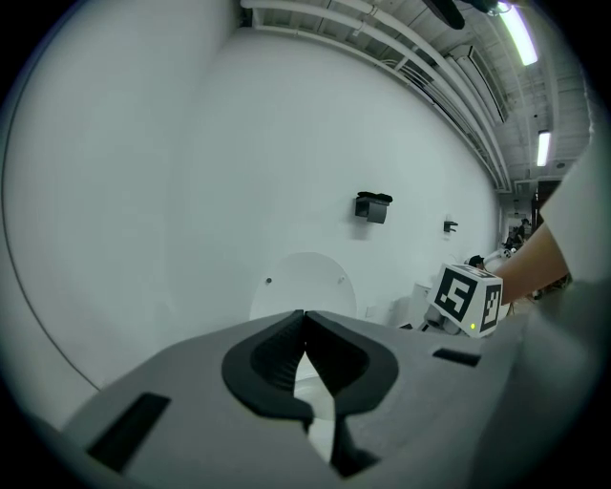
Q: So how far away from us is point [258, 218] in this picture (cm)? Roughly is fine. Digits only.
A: 70
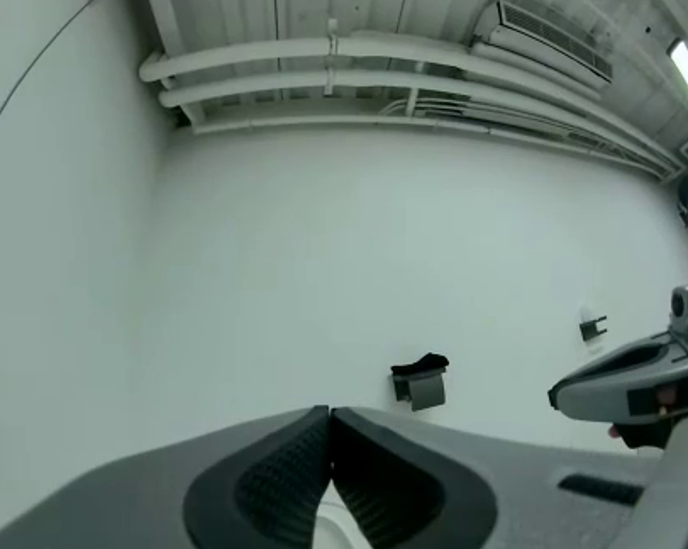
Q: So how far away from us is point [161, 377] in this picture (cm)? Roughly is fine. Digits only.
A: 83
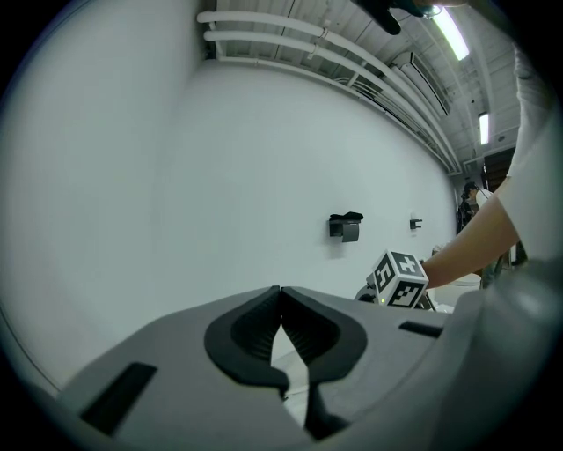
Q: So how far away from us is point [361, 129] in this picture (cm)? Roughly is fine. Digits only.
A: 101
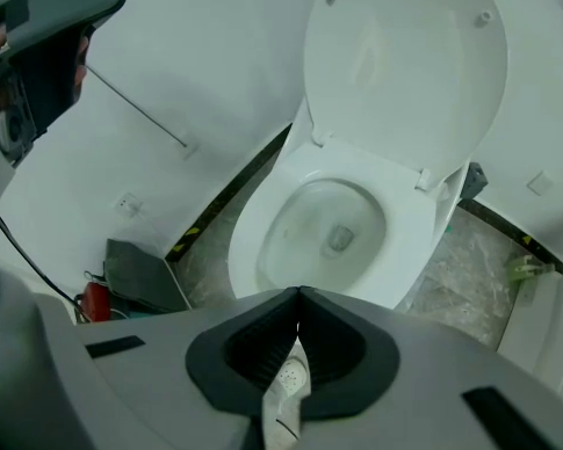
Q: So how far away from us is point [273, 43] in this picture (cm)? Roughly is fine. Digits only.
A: 56
